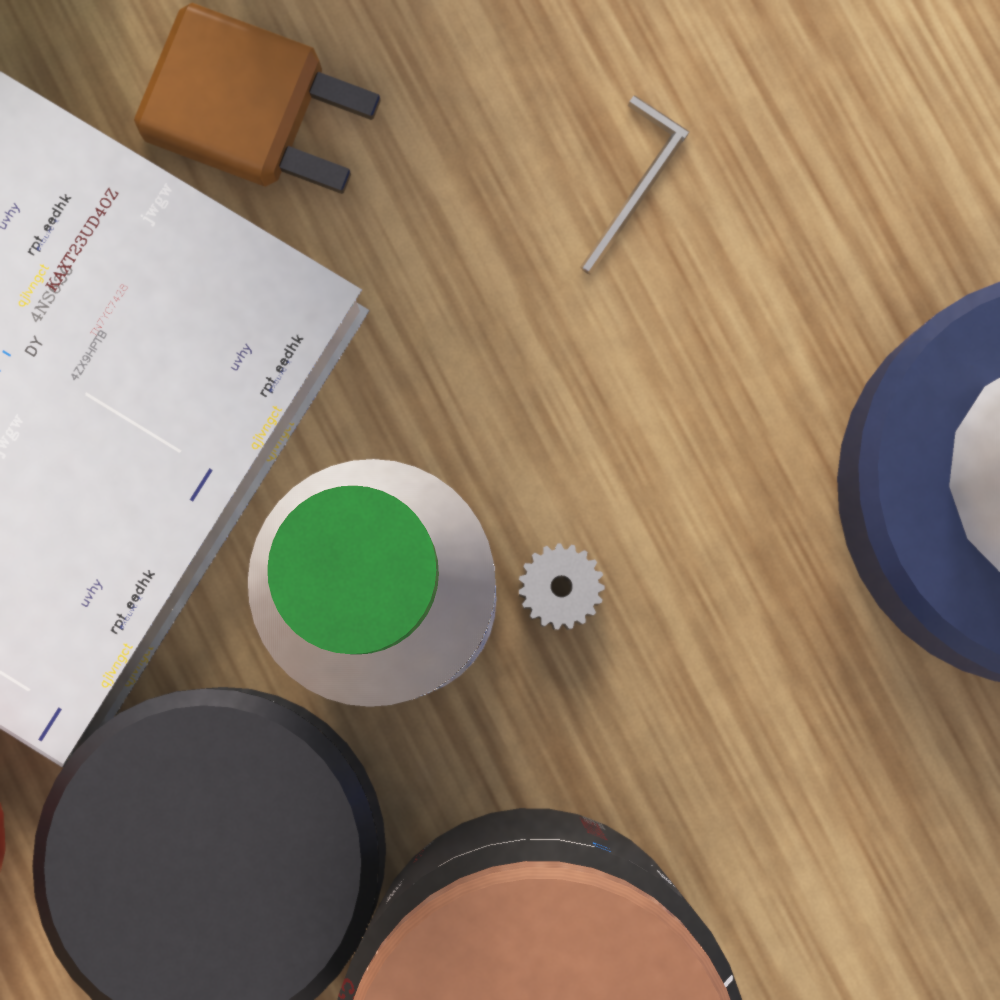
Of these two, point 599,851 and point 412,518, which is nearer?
point 412,518

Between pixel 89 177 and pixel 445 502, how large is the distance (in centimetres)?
15.9

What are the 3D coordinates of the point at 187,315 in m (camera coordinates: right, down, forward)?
(-0.080, -0.047, 0.433)

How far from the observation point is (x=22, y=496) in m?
0.43

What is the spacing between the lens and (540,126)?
465 millimetres

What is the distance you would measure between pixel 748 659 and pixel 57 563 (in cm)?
18.1

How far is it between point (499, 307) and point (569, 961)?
190 mm

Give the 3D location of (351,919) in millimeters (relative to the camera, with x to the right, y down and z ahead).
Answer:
(-36, 102, 410)

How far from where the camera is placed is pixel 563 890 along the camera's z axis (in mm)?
339

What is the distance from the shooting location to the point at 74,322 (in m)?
0.43

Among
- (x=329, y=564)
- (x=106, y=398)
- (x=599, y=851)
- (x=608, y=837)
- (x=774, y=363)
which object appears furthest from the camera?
(x=774, y=363)

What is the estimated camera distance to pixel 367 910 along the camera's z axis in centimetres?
41.3

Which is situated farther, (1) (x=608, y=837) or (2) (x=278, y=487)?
(2) (x=278, y=487)

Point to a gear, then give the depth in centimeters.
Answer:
[568, 571], 43.7 centimeters

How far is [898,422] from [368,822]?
164 mm

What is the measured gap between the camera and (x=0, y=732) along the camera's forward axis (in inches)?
17.66

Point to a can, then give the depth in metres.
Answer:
(209, 852), 0.411 metres

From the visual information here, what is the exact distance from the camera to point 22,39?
1.532 ft

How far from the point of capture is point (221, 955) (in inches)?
16.09
